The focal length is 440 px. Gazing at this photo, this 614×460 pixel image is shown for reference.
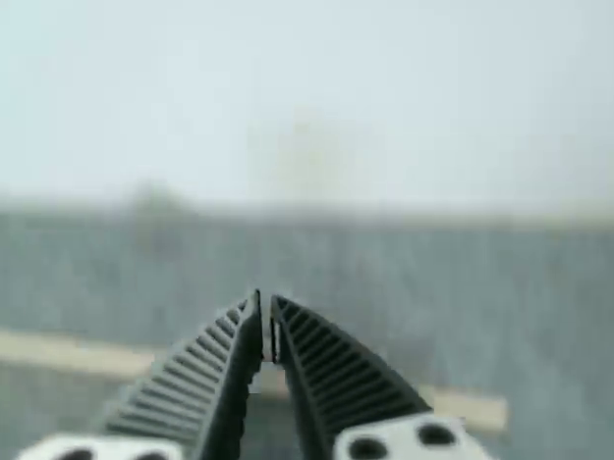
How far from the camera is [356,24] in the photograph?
9.82 inches

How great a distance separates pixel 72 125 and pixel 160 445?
0.849ft

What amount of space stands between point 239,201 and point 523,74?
18.0 centimetres

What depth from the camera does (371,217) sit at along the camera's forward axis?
25.8cm

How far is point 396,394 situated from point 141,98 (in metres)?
0.251

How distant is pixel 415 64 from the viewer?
0.258 meters

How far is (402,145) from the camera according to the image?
280mm

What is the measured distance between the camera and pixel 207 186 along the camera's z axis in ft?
0.931

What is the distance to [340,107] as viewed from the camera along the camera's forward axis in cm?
27.3

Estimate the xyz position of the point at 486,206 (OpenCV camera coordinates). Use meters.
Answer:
(0.117, -0.015, 0.290)

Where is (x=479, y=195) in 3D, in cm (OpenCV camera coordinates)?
(11.5, -2.3, 29.7)

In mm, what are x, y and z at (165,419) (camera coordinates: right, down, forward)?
(-25, 34, 79)

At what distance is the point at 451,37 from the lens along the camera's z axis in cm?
25.1

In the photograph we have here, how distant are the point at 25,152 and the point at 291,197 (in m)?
0.168

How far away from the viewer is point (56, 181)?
260mm

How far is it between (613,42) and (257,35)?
20.1cm

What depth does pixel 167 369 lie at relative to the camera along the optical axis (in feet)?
0.304

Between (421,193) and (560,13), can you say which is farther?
(421,193)

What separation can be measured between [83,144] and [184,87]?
0.239 feet
